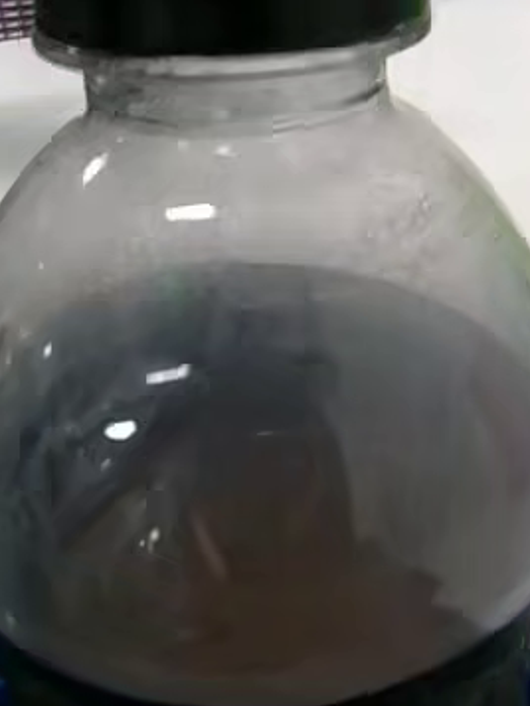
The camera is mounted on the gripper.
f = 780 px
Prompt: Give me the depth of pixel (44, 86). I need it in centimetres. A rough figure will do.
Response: 59 cm

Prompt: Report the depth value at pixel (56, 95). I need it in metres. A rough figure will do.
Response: 0.57 m

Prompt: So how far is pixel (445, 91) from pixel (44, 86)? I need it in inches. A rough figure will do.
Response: 12 in

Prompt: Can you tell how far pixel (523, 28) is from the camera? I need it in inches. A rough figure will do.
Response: 26 in

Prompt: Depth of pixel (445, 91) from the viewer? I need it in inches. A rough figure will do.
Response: 21 in

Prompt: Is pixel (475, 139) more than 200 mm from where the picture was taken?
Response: Yes

